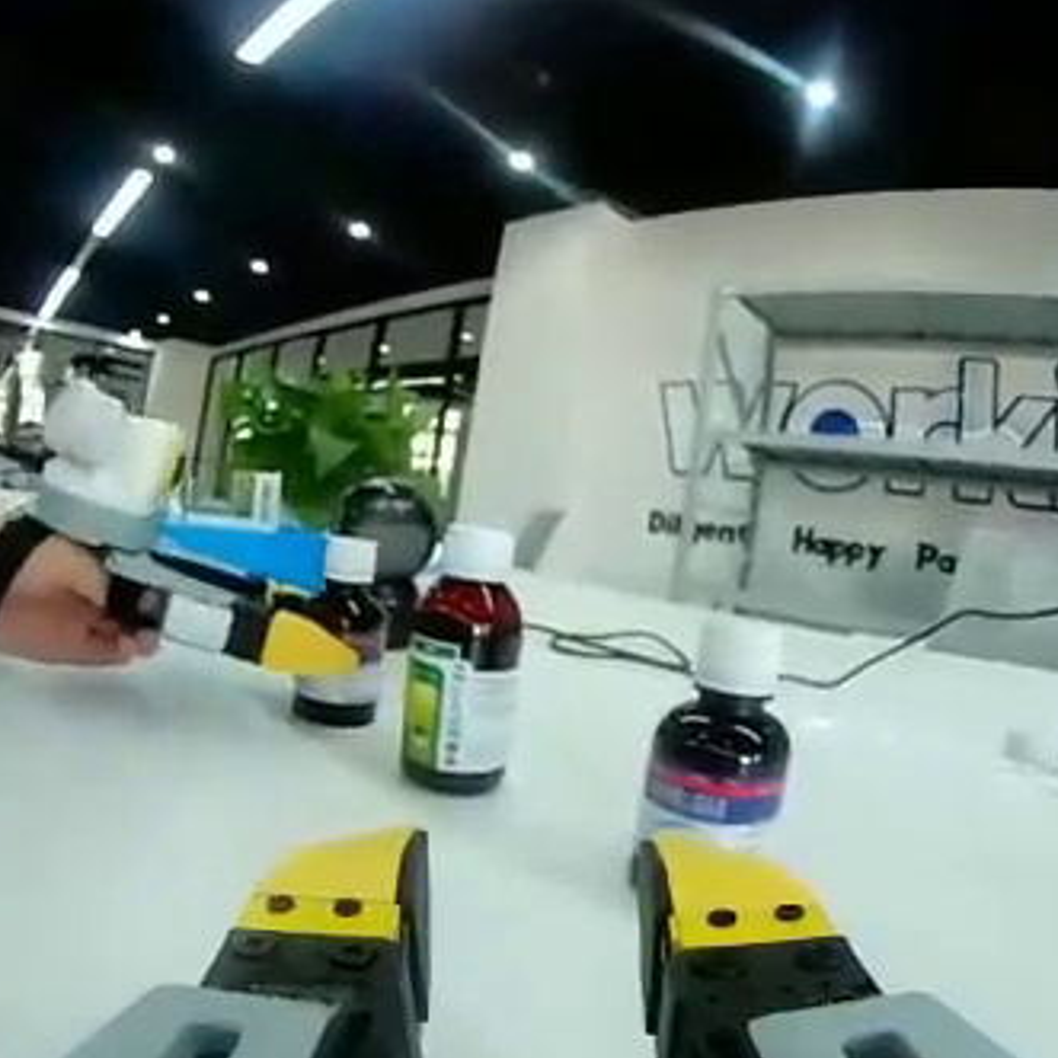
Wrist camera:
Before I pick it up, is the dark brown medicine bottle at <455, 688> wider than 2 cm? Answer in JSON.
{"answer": true}
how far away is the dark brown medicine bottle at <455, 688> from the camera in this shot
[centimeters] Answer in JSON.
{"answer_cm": 26.9}
